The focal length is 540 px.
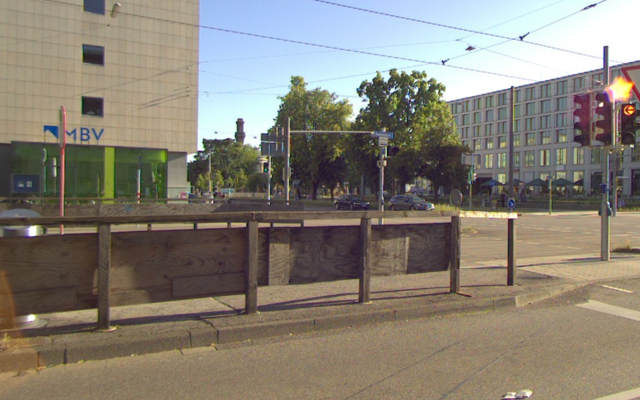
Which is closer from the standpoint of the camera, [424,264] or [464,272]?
[424,264]

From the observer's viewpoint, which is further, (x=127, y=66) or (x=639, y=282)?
(x=127, y=66)

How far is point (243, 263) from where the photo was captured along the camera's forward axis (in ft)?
19.2

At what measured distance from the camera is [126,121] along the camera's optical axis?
37868mm

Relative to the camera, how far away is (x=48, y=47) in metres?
35.7

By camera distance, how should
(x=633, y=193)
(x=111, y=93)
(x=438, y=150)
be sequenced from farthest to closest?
(x=633, y=193) > (x=438, y=150) > (x=111, y=93)

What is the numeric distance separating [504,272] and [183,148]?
113 feet

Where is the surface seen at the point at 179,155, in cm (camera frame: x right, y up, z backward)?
(-1010, 307, -3973)

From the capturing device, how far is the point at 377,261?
6.67 meters

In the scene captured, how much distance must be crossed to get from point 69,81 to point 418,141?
37.2m

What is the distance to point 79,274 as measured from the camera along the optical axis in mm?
5181

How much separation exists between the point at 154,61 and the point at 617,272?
116 ft

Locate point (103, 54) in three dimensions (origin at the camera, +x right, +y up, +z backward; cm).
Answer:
(-1444, 938, -3716)

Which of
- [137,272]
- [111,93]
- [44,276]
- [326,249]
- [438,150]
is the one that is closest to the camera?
[44,276]

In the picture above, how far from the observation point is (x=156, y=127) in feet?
127

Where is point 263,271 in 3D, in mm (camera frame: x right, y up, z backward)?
(-604, -747, -5960)

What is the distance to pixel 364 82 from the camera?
66.3m

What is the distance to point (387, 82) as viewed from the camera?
222 feet

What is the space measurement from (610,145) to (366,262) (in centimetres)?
758

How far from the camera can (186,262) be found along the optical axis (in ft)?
18.4

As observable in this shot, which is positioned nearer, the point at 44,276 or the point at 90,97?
the point at 44,276

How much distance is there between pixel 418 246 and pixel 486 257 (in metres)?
4.81

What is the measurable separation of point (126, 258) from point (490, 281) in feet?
16.7
